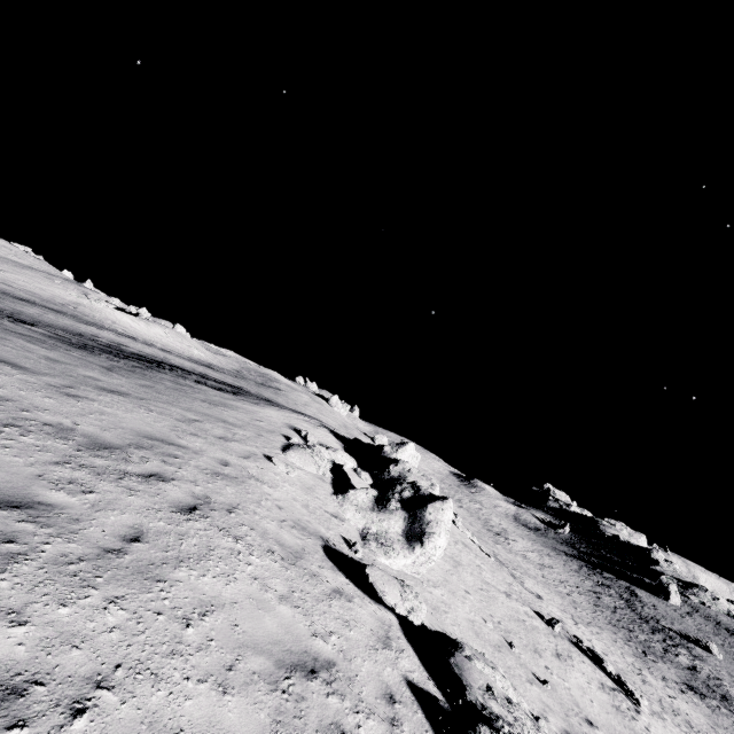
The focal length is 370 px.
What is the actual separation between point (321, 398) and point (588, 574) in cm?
5373

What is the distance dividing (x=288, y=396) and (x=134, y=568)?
46129 millimetres

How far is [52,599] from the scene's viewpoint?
3.49 m

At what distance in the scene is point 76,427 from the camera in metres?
7.06

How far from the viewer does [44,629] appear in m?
3.21

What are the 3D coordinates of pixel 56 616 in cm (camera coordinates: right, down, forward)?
(-284, 229, 336)

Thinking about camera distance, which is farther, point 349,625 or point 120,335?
point 120,335

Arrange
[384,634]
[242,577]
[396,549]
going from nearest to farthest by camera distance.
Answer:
[242,577]
[384,634]
[396,549]

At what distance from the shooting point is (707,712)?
929 inches

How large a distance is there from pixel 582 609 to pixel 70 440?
4744cm

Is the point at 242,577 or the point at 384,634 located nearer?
the point at 242,577

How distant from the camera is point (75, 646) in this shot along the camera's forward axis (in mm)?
3215

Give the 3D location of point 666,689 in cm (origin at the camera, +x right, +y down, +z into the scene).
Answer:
(1947, 2096, 2383)

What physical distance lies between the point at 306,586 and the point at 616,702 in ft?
50.7

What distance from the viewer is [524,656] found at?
12.0 metres

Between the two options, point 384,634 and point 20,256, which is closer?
point 384,634

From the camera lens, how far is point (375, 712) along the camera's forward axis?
465 cm

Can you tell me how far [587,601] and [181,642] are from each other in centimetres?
5517

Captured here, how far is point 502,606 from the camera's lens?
1509 cm

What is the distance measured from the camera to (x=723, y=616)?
58.3m

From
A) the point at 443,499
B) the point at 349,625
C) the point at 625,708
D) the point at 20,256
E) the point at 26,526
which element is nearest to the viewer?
the point at 26,526

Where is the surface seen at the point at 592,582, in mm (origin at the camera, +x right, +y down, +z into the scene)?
(32929, 31421, 53625)

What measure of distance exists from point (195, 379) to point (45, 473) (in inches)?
559
